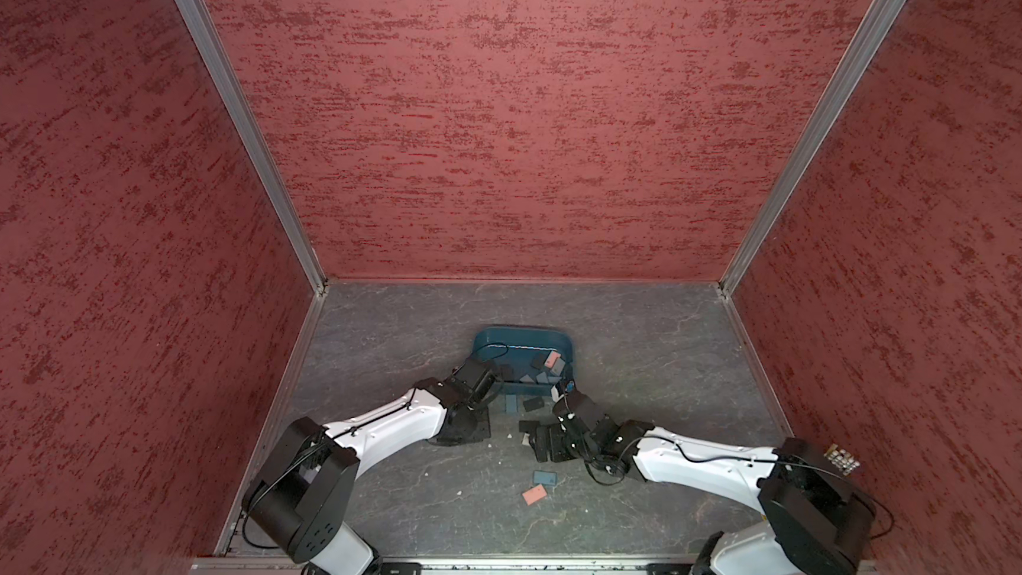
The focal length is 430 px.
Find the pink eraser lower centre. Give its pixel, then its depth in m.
(537, 493), 0.854 m
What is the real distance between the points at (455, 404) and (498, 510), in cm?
32.5
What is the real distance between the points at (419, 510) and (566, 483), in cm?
29.9
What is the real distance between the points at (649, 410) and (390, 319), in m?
0.70
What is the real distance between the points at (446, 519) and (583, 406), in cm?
37.7
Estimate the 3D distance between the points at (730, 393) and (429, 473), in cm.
71.6
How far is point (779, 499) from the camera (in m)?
0.44
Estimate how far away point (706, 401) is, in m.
1.00
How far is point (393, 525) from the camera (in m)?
0.82
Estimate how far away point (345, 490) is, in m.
0.46
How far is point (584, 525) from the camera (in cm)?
82.5
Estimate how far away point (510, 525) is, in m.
0.82
